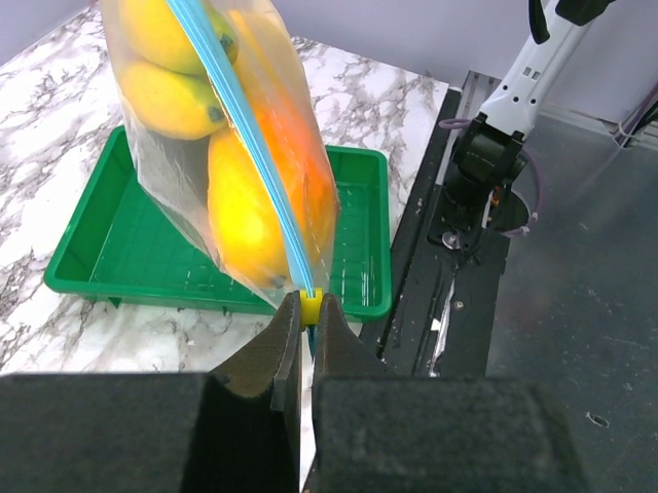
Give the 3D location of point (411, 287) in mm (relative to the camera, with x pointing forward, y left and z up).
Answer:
(531, -104, -47)

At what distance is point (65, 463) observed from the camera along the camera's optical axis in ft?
0.09

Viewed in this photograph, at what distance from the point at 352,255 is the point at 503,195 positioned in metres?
0.27

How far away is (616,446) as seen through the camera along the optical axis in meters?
0.45

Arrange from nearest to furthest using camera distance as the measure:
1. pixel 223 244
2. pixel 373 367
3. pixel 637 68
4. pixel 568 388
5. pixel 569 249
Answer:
1. pixel 373 367
2. pixel 223 244
3. pixel 568 388
4. pixel 569 249
5. pixel 637 68

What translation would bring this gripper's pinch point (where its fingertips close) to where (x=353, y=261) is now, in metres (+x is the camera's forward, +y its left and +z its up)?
(0.384, -0.034, 0.006)

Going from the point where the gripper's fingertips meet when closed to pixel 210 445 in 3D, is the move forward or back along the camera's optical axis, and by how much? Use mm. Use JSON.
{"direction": "back", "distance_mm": 107}

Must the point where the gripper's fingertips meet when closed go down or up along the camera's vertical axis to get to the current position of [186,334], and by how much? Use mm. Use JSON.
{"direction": "down", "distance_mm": 77}

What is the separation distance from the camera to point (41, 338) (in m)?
0.45

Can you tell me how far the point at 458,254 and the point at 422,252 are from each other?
5.0cm

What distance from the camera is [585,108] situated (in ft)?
2.43

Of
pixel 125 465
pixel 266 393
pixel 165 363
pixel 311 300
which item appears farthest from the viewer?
pixel 165 363

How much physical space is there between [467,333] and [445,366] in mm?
54

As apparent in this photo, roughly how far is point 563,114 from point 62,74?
88.9 cm

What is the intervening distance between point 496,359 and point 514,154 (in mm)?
248

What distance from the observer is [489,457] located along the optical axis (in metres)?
0.03

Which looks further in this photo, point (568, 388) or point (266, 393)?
point (568, 388)

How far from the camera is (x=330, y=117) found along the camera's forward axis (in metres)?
0.68

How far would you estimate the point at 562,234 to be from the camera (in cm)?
59.7

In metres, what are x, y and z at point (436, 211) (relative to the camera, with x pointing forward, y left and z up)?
(0.592, -0.153, 0.060)

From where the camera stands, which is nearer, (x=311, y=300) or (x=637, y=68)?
(x=311, y=300)

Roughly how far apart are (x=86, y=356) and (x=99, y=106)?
1.367 ft

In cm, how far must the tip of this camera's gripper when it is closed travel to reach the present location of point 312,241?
2.4

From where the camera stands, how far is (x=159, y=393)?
0.03m

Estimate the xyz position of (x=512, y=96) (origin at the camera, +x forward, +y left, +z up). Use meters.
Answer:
(0.453, -0.204, 0.176)

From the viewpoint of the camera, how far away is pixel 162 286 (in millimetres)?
489
